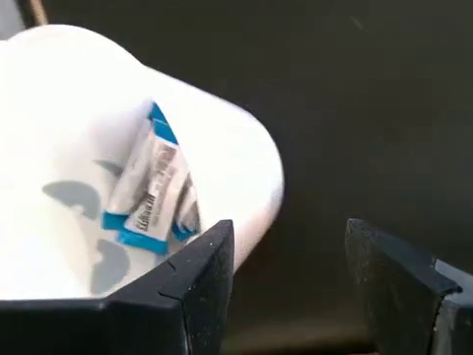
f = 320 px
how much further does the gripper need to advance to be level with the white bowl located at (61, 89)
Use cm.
7 centimeters
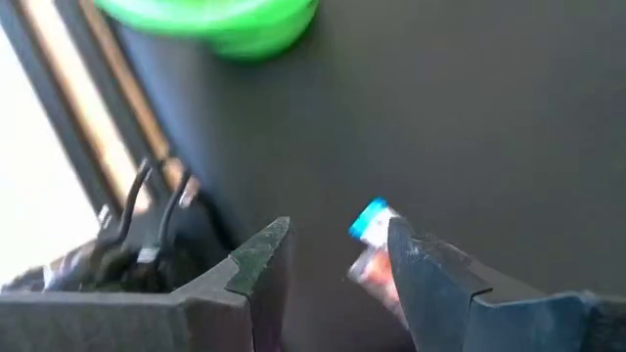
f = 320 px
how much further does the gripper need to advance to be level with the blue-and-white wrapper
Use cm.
16 centimeters
